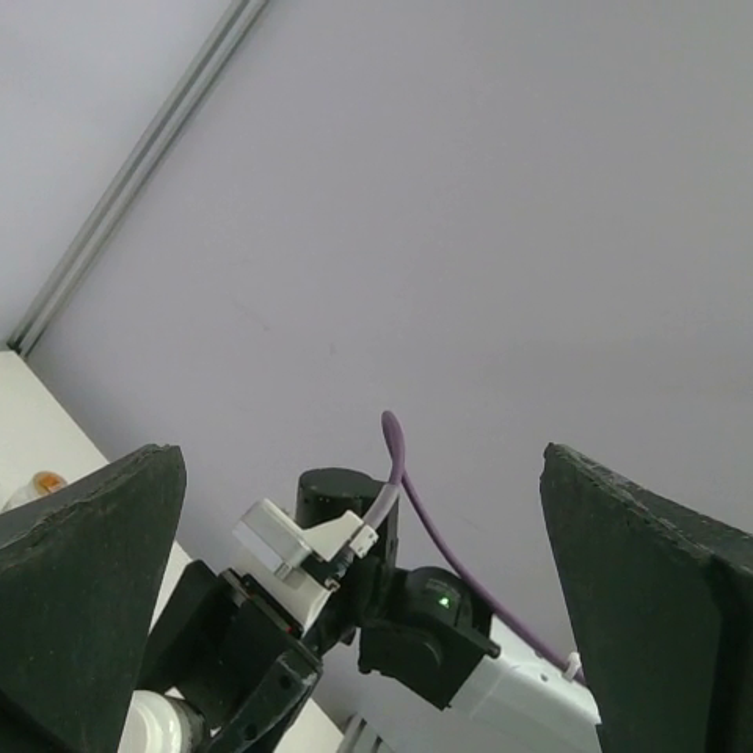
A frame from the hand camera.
fingertip-to-white cap at (157, 728) distance (cm): 23.6
